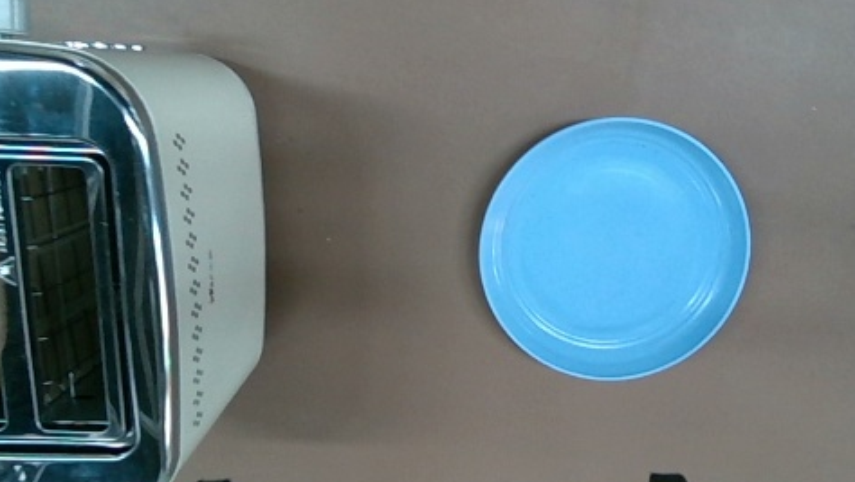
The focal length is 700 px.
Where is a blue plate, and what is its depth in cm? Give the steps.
Pixel: (615, 233)
Edges: (480, 249), (749, 249)
Size in pixels = 749 − 480 = 269 px
Actual size ≈ 19.7 cm
Distance from the camera = focal length × actual size ÷ size in pixels = 700 × 19.7 ÷ 269 = 51.3 cm
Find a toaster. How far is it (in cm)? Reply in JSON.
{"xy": [107, 161], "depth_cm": 32.7}
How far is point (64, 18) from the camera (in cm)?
48.3
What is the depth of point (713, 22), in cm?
49.6
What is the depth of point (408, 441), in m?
0.564
